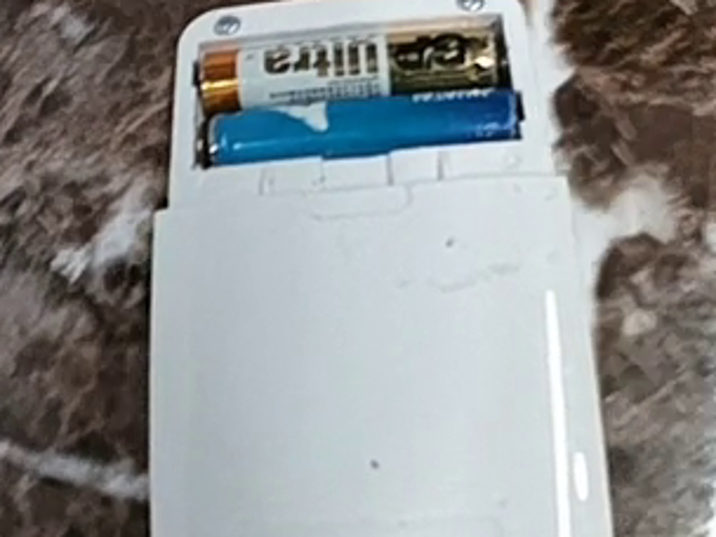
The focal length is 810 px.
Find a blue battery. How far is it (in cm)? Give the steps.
Location: (347, 128)
Edges: (206, 140), (516, 115)
Span in the image = √((516 - 206)² + (140 - 115)²) = 311 px
Real span ≈ 4.2 cm
Depth = focal length · real span / span in the image = 810 · 4.2 / 311 = 10.9 cm
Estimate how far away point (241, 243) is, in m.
0.100
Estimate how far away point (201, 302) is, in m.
0.098
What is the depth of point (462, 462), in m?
0.090
